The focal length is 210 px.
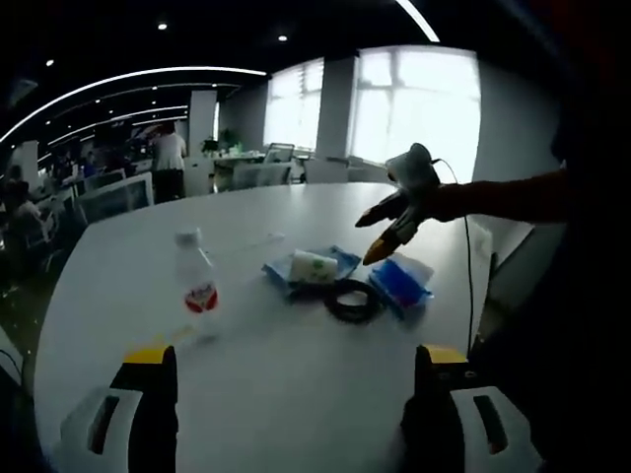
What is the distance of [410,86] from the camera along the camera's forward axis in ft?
5.460

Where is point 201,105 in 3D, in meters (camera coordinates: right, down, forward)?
(-2.555, -3.501, 3.746)

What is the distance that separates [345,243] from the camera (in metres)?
0.581

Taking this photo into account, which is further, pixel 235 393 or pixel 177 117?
pixel 177 117

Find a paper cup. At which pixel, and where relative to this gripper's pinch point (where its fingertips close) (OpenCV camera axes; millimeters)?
[314, 266], offset (16, -19, 261)

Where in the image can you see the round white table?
(118, 286)

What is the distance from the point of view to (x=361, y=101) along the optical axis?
7.565 ft

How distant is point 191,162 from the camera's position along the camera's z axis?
2.360 meters

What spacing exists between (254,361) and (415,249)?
1.765ft

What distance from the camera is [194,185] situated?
8.157 feet

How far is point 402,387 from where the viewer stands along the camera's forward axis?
0.233 metres

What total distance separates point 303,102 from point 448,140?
105.75 inches

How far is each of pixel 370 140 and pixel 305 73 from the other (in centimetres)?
203.9

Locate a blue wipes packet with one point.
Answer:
(340,261)

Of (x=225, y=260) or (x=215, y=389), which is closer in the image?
(x=215, y=389)

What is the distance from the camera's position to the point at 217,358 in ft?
0.876

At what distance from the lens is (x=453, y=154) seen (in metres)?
1.624

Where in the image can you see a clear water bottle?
[197, 281]

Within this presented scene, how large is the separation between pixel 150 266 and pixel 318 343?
457 millimetres

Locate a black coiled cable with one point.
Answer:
[355,299]

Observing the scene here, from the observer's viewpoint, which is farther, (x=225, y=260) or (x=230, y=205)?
(x=230, y=205)

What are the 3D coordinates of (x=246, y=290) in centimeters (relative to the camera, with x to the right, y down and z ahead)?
(-11.9, 8.2, 40.3)
